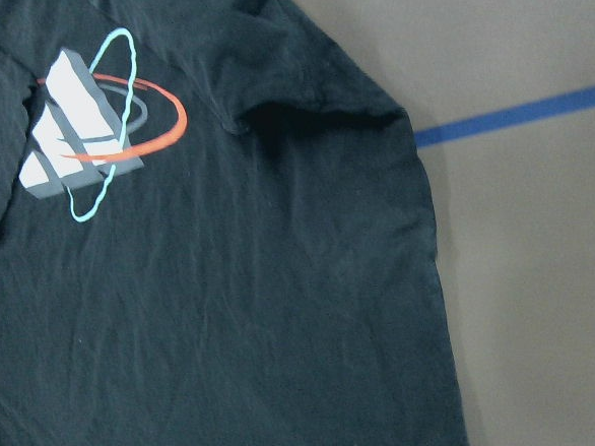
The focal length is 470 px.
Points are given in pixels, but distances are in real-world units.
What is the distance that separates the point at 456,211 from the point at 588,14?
0.358 feet

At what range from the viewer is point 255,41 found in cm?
28.7

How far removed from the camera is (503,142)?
0.781 feet

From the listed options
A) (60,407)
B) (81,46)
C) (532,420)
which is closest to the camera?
(532,420)

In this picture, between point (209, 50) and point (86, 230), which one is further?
point (86, 230)

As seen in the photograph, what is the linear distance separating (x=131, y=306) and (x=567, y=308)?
30.9 centimetres

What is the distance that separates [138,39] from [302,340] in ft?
0.788

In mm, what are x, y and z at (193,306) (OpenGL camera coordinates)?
(-77, -62, -350)

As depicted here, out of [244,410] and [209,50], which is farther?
[244,410]

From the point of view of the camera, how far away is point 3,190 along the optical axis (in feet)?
1.446

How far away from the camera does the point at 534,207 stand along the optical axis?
9.25 inches

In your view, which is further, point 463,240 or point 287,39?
point 287,39

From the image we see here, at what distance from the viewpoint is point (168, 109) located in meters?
0.334

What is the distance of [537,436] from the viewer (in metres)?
0.250

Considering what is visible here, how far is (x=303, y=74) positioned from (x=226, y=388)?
8.95 inches

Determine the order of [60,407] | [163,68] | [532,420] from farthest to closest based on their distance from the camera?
[60,407], [163,68], [532,420]

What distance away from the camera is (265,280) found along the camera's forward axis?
0.314 metres

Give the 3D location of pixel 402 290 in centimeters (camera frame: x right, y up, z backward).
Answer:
(6.1, -3.9, -27.1)

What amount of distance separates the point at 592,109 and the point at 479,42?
6.3cm

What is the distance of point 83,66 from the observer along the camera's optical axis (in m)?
0.368

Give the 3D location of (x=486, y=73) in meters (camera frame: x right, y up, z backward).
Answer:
(0.096, 0.076, -0.237)

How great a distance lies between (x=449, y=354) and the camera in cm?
26.5

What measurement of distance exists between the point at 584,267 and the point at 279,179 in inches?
6.84
